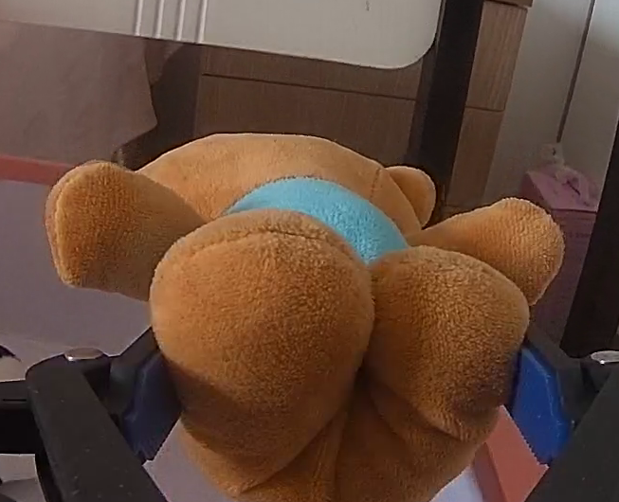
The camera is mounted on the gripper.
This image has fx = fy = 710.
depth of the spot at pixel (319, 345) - 0.115 m
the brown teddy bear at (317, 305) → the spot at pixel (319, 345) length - 0.007 m
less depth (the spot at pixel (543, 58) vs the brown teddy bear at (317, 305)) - The brown teddy bear at (317, 305)
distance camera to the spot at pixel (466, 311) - 0.118 m
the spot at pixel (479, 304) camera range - 0.118 m
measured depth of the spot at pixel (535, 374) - 0.112 m
